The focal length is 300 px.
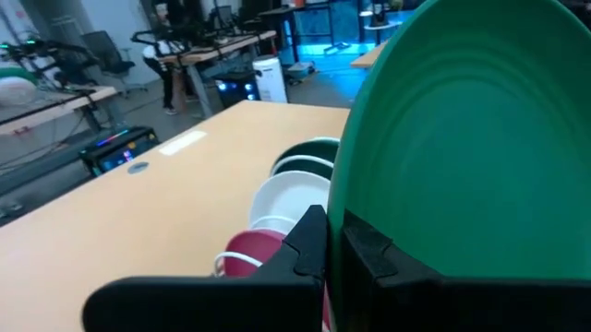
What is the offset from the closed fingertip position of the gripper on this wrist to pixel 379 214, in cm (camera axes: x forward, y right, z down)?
(2.3, 2.6, 0.1)

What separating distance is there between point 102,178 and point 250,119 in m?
0.604

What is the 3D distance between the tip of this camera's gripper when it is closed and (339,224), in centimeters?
2.2

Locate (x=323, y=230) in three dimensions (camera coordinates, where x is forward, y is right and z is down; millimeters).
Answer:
(83, 7, 17)

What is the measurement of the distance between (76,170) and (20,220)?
1598 mm

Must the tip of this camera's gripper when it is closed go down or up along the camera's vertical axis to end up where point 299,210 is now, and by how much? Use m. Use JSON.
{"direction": "down", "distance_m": 0.041}

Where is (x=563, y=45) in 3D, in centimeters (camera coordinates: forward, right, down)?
(16.0, 14.3, -6.7)

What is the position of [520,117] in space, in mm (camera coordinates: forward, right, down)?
(165, 124, -29)

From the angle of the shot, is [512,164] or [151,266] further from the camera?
[151,266]

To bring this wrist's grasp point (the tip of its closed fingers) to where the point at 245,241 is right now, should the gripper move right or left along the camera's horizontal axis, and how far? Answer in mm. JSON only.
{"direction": "left", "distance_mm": 80}

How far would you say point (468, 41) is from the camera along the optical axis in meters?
0.150

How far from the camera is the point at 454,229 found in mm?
150

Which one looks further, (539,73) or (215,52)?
(215,52)

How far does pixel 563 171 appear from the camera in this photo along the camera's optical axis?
0.171 metres

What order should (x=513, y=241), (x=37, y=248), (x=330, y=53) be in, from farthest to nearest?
(x=330, y=53)
(x=37, y=248)
(x=513, y=241)

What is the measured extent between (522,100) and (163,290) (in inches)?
7.88

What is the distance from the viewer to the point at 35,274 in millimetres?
666

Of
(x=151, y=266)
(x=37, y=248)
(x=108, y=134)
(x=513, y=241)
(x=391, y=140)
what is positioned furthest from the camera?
(x=108, y=134)

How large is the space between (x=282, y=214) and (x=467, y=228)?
0.316 metres

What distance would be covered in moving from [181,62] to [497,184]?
3.692 m

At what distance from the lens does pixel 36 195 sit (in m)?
2.154

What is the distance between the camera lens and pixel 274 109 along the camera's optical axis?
4.476 ft

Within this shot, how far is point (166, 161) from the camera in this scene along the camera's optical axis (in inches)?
42.28

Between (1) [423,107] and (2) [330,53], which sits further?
(2) [330,53]

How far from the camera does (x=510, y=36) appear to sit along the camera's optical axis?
156mm

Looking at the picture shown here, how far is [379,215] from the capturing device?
0.132 metres

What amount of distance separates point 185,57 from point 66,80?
126.2 centimetres
